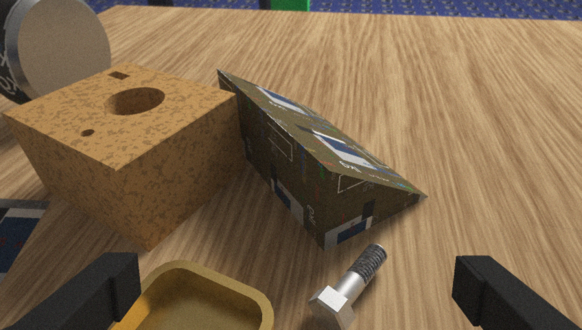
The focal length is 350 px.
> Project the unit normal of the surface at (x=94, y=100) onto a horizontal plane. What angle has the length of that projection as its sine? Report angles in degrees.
0
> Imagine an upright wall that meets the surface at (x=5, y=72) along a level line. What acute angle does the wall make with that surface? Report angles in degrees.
5
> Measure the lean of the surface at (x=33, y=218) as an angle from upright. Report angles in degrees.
79
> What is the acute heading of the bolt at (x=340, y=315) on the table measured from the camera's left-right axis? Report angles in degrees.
50
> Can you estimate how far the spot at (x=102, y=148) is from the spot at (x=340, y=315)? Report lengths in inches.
4.6
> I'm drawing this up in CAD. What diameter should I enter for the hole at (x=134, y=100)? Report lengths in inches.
1.2
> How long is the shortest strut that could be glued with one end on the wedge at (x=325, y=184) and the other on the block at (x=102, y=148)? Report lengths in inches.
0.2
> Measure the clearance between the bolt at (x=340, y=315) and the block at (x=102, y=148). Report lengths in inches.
3.1
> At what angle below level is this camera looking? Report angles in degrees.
38
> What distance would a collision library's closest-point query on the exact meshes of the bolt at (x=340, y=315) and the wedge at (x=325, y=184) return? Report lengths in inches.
0.5
